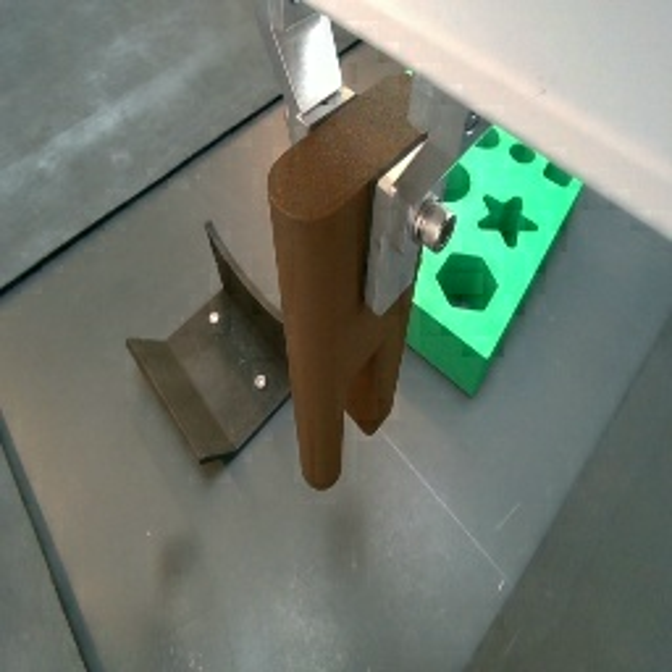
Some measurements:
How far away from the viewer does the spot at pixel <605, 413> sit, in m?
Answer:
0.356 metres
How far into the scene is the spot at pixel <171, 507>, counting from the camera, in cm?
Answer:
33.6 centimetres
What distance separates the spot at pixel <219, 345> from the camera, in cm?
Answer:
39.4 centimetres
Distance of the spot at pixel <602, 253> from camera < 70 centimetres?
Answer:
yep
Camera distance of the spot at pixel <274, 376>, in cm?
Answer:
37.7 centimetres
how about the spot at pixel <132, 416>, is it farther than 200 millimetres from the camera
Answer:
yep
